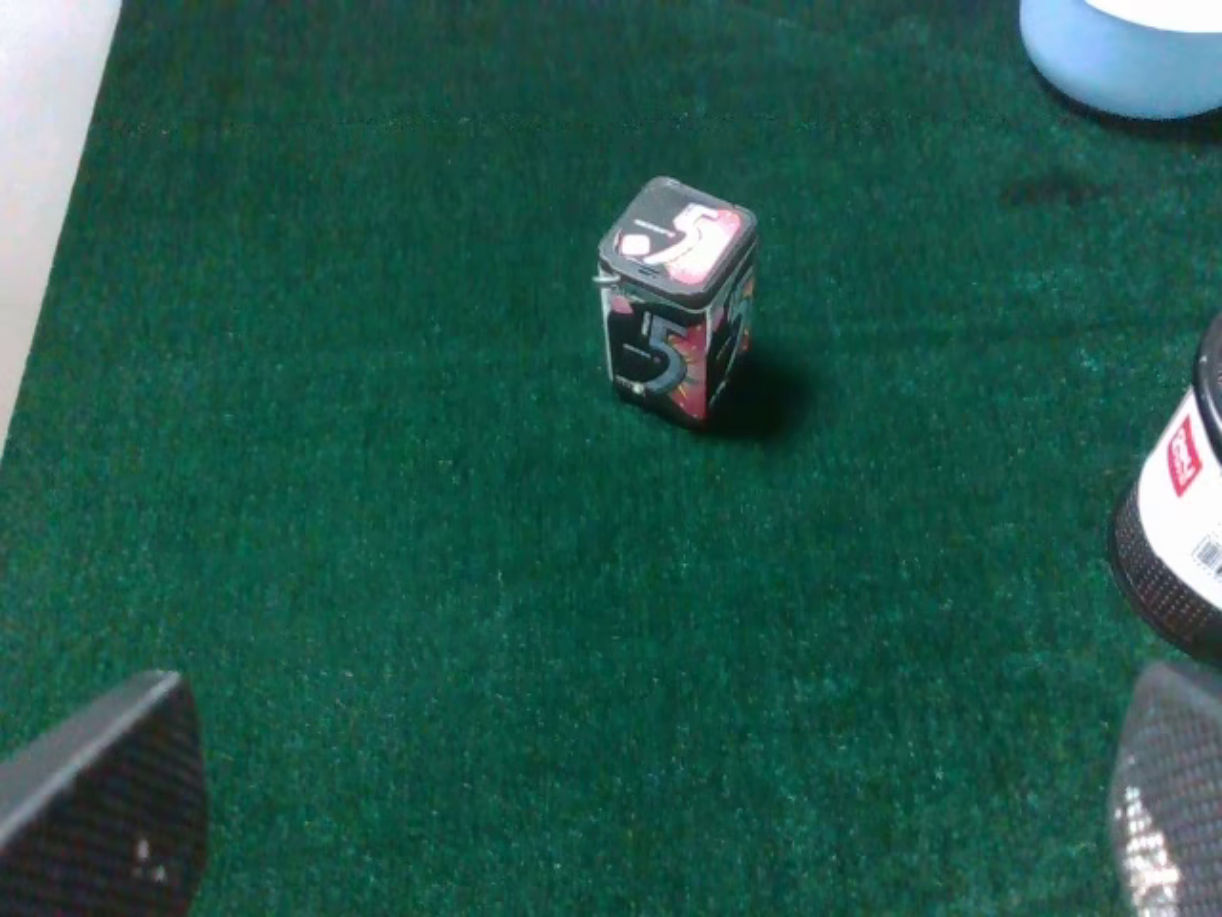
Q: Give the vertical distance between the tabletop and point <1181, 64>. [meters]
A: It's 0.041 m up.
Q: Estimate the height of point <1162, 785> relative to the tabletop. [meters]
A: Its height is 0.258 m.
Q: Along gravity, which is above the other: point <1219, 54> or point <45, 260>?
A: Point <1219, 54> is higher.
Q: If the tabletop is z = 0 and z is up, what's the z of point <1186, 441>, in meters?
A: It's 0.066 m up.
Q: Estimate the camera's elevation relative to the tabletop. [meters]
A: It's 0.362 m up.
